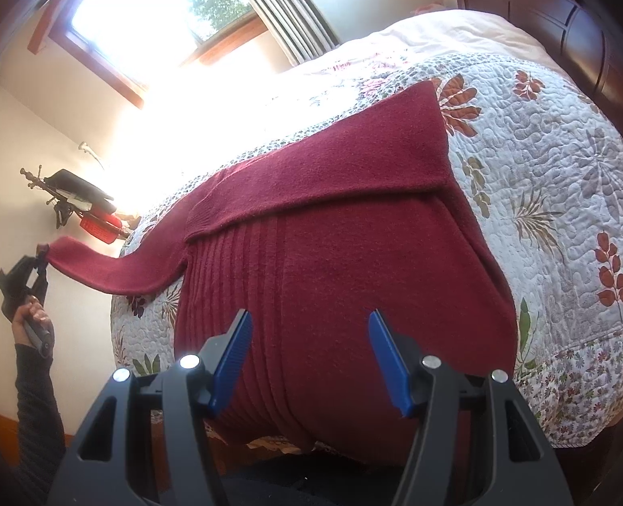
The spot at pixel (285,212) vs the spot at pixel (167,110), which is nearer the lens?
spot at pixel (285,212)
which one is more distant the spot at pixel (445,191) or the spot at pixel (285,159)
spot at pixel (285,159)
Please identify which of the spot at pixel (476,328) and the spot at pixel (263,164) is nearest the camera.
spot at pixel (476,328)
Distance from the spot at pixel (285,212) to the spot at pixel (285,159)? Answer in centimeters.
9.8
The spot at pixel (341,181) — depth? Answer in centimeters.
25.8
